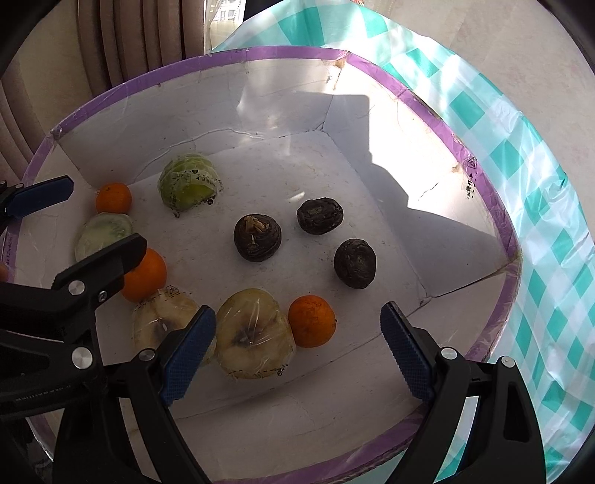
Given 30 cm, is the wrapped green fruit located at (189,182) nearer the camera than that?
Answer: Yes
How far is the wrapped green fruit located at (189,182) from the spot at (113,303)? No need to be exact.
Answer: 13 cm
How far does the camera sit from the spot at (112,314)? No need to be exact.
Answer: 15 cm
What depth does the camera see the spot at (113,303) at? No need to be exact.
Answer: 15 cm
What depth does the camera see the spot at (353,257) at? No need to be exact.
Answer: 18 cm
How far off is the spot at (190,220) from whoever took this picture? No need to be exact.
Answer: 20 cm
Give an estimate of the distance between the spot at (190,220) and the spot at (373,258). No need to be exact.
Answer: 17 cm
